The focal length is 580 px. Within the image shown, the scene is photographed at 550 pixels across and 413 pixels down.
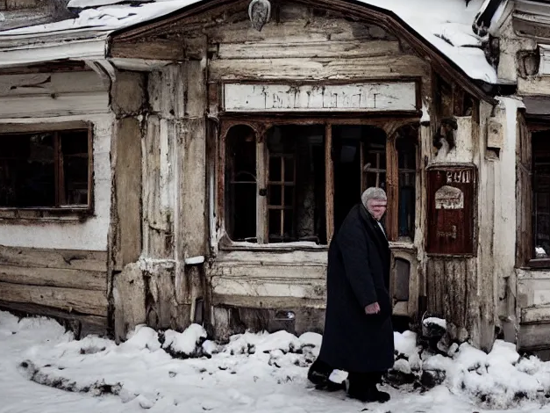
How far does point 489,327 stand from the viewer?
5.70 meters

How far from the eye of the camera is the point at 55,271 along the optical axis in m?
7.21

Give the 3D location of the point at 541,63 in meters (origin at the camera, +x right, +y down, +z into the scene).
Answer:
(2.71, -1.45, 5.84)

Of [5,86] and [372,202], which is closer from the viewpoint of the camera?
[372,202]

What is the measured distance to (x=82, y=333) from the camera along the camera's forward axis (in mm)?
7017

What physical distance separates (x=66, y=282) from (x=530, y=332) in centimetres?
529

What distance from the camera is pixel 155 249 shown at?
256 inches

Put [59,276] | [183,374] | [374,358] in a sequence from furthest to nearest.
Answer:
1. [59,276]
2. [183,374]
3. [374,358]

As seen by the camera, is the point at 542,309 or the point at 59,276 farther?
the point at 59,276

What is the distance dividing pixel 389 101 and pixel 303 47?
3.56 feet

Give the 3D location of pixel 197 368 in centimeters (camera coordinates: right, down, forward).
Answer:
(-76, 159, 578)

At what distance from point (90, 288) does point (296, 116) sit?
3.15 metres

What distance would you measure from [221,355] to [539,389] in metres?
3.05

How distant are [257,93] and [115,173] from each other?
1877mm

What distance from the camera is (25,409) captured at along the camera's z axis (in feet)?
15.9

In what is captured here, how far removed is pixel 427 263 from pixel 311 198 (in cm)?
231

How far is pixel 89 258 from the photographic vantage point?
698 cm

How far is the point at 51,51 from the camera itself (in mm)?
6281

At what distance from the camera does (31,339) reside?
687cm

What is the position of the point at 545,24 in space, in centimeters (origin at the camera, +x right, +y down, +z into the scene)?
(272, -183, 578)

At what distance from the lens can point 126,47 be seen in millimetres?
6038

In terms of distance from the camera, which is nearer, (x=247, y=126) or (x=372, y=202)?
(x=372, y=202)

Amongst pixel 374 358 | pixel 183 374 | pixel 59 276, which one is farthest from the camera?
pixel 59 276
